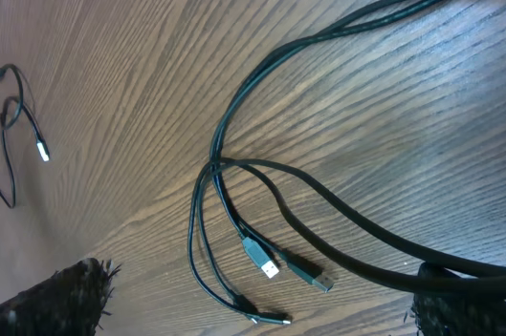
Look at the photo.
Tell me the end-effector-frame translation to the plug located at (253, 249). left by 0.4 inches; down by 4.5 inches; forward by 5.8 inches
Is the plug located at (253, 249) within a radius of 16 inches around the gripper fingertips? yes
